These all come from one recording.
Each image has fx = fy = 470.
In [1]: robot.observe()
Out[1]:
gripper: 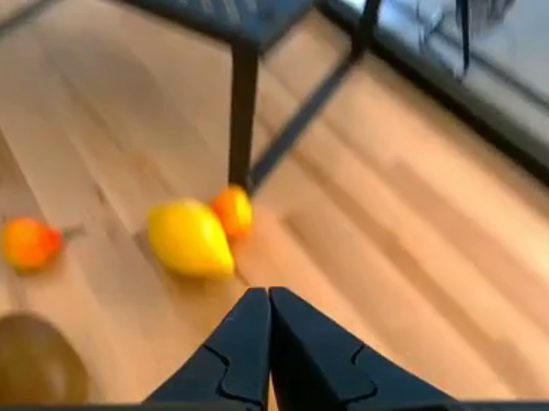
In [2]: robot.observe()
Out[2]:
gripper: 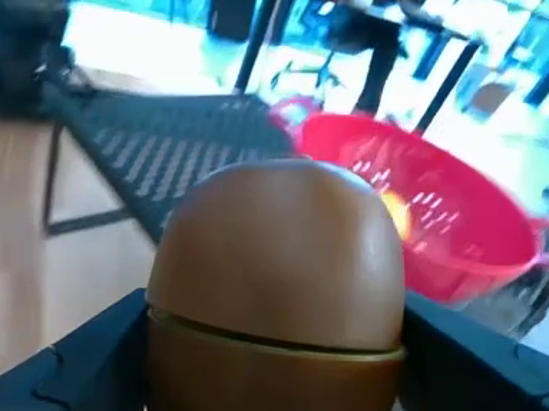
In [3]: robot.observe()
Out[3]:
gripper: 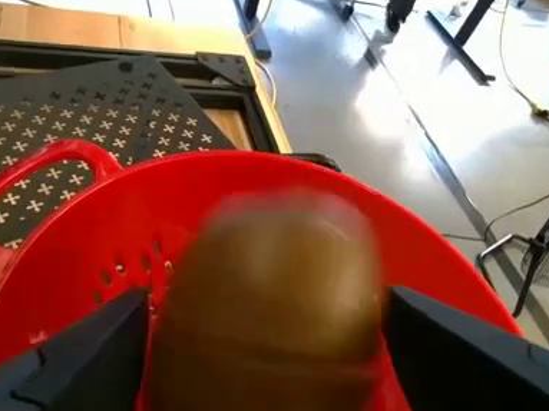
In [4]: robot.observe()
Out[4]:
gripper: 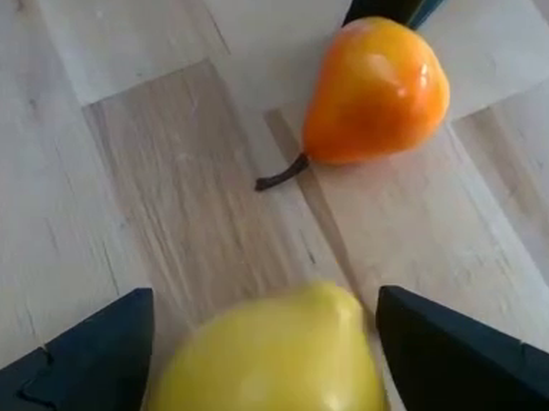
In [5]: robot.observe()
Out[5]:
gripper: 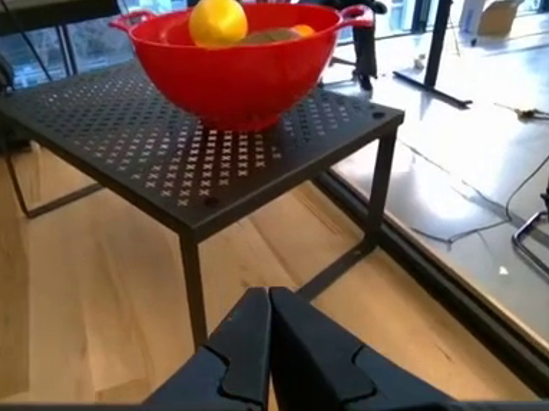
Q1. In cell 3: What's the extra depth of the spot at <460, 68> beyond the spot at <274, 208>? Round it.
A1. 272 cm

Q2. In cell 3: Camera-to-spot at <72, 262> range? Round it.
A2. 13 cm

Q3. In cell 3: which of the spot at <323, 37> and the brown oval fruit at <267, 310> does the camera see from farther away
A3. The spot at <323, 37>

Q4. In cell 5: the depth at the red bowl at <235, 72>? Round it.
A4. 29 cm

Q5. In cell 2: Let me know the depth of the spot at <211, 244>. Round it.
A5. 8 cm

